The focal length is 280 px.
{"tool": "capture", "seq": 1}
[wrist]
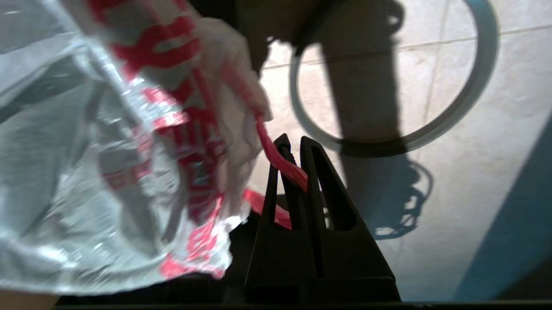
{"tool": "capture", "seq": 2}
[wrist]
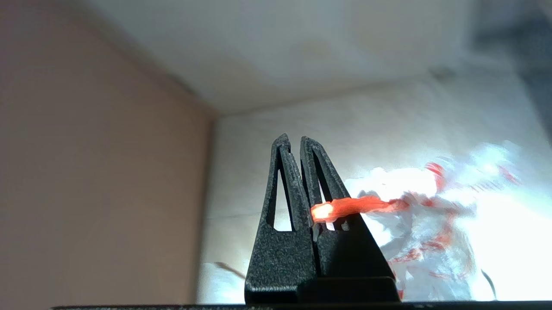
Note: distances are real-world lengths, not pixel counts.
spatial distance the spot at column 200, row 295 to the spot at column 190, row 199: 0.368 metres
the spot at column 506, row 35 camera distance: 0.885 metres
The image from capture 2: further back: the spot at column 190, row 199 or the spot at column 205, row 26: the spot at column 190, row 199
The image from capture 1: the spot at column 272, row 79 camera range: 0.382 metres
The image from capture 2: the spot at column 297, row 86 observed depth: 1.074 metres
